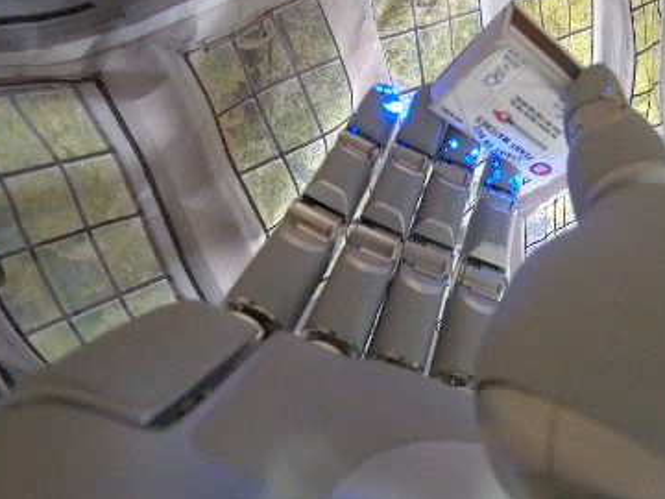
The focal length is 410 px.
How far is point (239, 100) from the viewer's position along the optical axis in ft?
1.743

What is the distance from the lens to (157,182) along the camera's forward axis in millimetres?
548

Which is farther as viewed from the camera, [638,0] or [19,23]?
[638,0]

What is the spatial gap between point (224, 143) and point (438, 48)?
0.997 feet

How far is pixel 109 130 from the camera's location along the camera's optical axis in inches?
20.76

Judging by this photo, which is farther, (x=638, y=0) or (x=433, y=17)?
(x=638, y=0)

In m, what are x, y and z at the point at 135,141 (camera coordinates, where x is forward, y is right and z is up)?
(0.538, -0.212, 0.113)

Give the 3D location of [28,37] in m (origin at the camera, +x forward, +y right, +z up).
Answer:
(0.518, -0.300, 0.201)

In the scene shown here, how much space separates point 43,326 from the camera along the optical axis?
522mm

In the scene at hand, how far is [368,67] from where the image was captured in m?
0.533

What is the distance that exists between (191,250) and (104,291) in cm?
9.4

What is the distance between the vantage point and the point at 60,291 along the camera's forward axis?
520 mm

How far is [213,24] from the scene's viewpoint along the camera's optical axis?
0.527 meters

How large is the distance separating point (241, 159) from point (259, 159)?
21 mm

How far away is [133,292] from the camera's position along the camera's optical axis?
528 mm

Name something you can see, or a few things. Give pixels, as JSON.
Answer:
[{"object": "matchbox", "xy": [512, 87]}]

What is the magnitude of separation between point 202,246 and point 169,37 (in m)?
0.220
